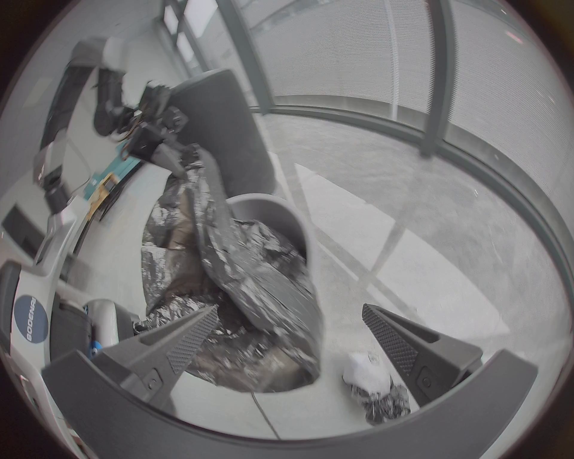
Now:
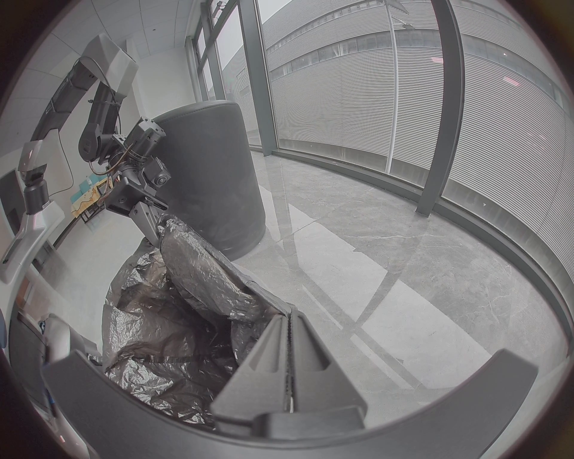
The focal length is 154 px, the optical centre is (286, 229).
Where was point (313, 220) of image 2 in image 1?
[320, 168]
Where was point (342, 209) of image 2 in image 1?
[346, 155]
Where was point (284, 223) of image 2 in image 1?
[293, 174]
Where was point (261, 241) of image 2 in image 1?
[273, 192]
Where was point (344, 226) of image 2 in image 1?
[350, 170]
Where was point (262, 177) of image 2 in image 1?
[264, 136]
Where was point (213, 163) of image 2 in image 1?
[222, 125]
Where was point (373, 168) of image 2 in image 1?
[375, 115]
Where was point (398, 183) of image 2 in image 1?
[401, 127]
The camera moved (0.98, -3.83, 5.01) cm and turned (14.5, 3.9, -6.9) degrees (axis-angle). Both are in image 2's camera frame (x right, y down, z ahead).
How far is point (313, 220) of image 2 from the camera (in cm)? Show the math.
Same point in image 1: (320, 168)
Lens distortion: small
Corrected for the turn = (320, 168) rotated by (-14.5, -3.9, 6.9) degrees = (312, 214)
Disparity in y = 214 − 220 = -6 px, too small to triangulate
Depth ≈ 57.4 cm
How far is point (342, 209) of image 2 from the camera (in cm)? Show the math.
Same point in image 1: (346, 155)
Lens distortion: too large to triangulate
Depth ≈ 60.4 cm
